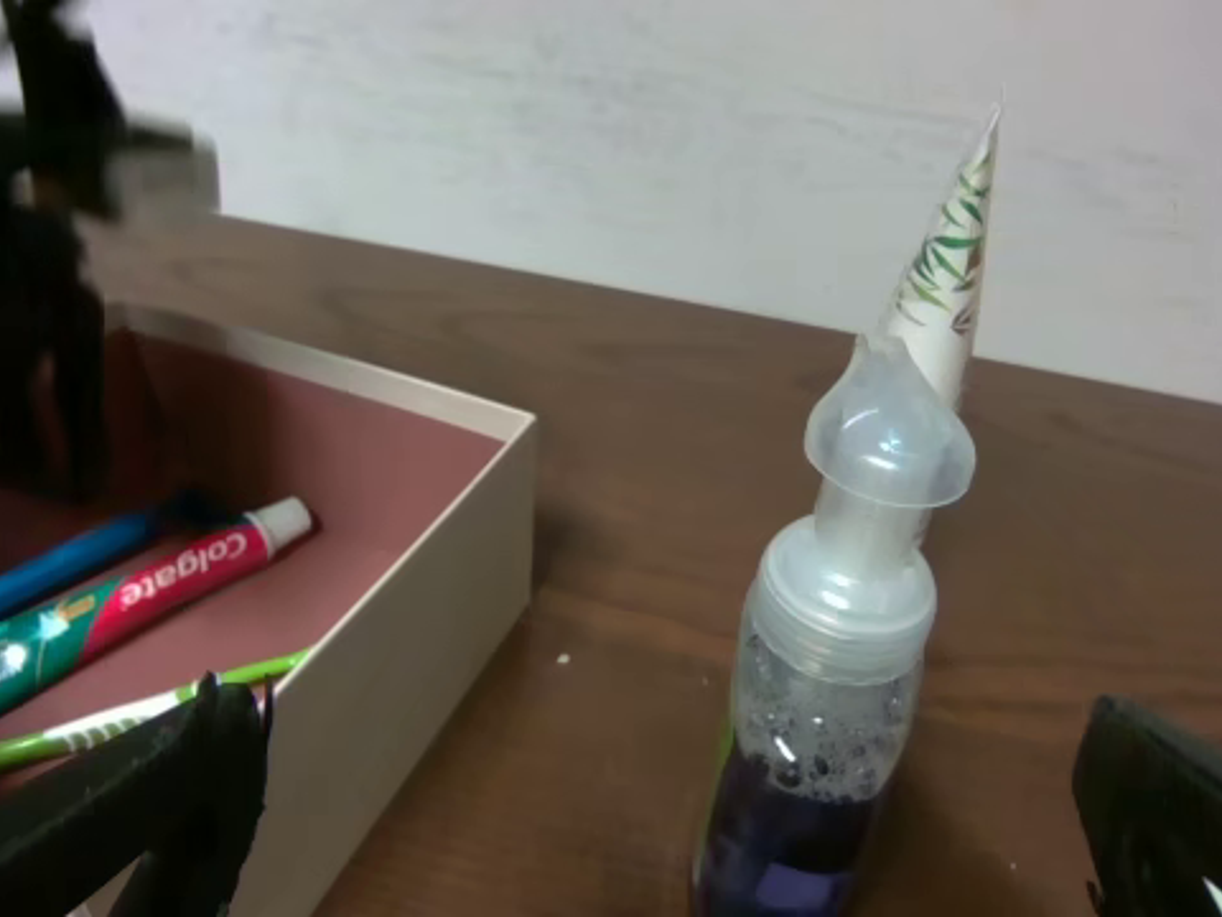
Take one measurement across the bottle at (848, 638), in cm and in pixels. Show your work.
Physical size ≈ 3.9 cm
Edges: (745, 612), (920, 656)
Size in the image = sqrt((920 - 745)^2 + (656 - 612)^2) = 180 px
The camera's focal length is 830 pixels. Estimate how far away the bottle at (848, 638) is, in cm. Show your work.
Distance from the camera = focal length * physical size / size in the image = 830 * 3.9 / 180 = 18.0 cm
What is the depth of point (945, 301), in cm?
28.0
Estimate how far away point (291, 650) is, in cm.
30.8
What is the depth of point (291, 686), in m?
0.187
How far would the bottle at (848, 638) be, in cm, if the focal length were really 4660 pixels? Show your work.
Distance from the camera = focal length * physical size / size in the image = 4660 * 3.9 / 180 = 101.0 cm
